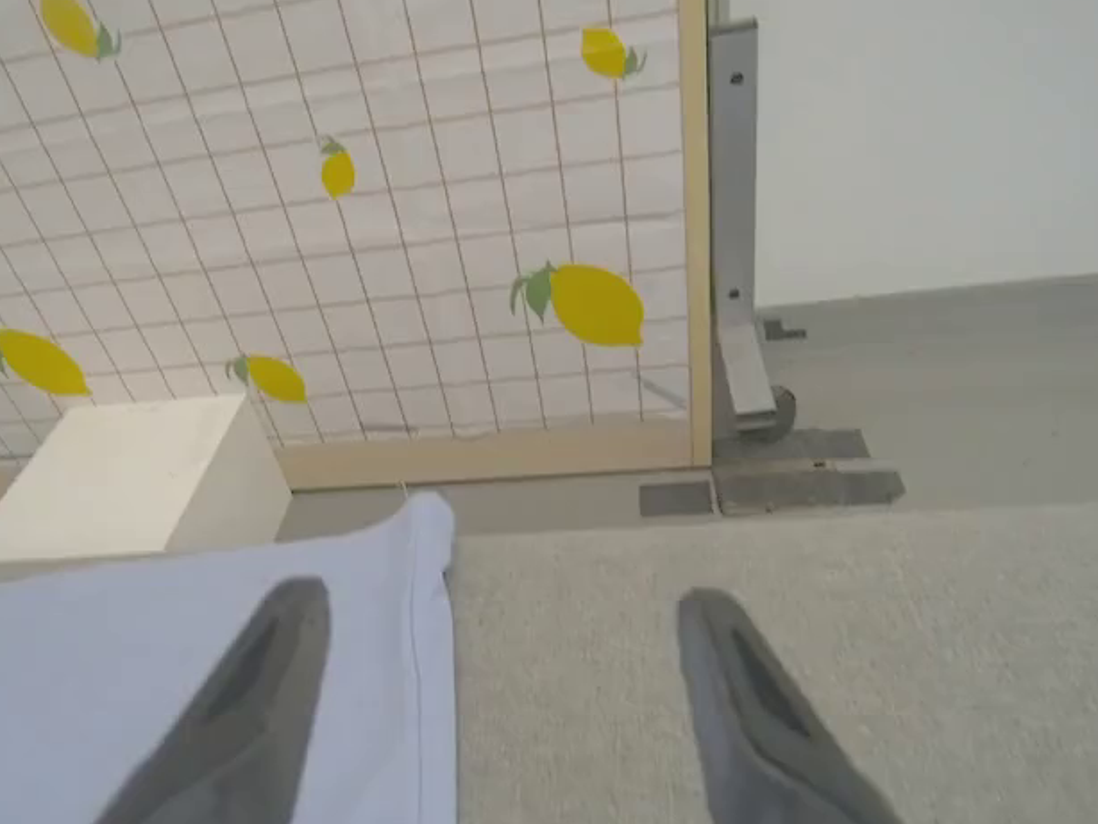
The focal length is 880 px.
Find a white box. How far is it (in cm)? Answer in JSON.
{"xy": [151, 478], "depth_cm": 83.2}
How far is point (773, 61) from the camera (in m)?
0.790
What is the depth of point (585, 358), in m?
0.824
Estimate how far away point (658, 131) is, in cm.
67.5
